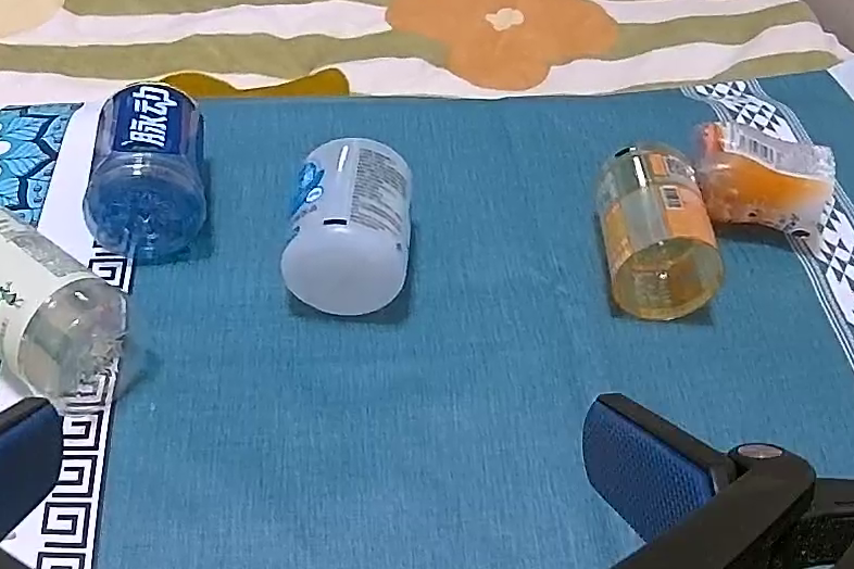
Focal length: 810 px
After mirroring the image horizontally, which of the two has the larger x coordinate, the blue cup located at (147,173) or the orange-label cup located at (657,232)?
(A) the orange-label cup (B) the blue cup
(B)

Is it untrue that the orange-label cup located at (657,232) is not right of the white cup located at (348,227)?
(A) yes (B) no
(A)

If your gaze crosses the photo side to side and lands on the blue cup located at (147,173) earlier than the white cup located at (348,227), which edge is it heading toward, right or left?
(A) left (B) right
(B)

